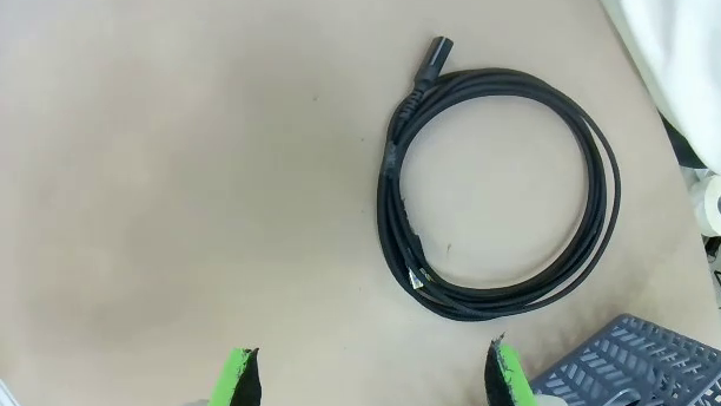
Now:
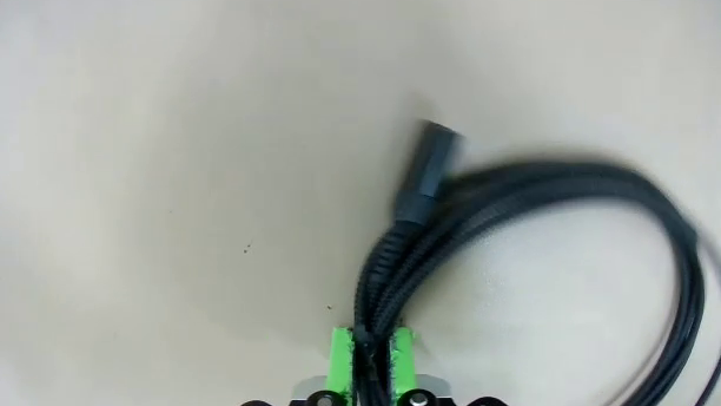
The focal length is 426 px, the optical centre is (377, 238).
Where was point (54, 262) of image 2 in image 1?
[182, 107]
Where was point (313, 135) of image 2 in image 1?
[372, 43]
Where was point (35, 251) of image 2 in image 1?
[167, 100]
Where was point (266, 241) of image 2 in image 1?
[338, 97]
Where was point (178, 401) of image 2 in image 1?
[249, 217]
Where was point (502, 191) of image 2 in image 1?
[469, 78]
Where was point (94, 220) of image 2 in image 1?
[226, 79]
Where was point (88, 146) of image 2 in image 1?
[234, 36]
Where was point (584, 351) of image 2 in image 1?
[528, 196]
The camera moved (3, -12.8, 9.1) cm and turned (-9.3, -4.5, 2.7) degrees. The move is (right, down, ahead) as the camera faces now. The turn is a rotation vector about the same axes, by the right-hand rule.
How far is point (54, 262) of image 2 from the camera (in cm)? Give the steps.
In image 1: (182, 107)
Lens distortion: too large to triangulate
Depth by eye: about 14.8 cm
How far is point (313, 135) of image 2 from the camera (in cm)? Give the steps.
In image 1: (372, 43)
Lens distortion: too large to triangulate
Depth by eye: about 13.7 cm
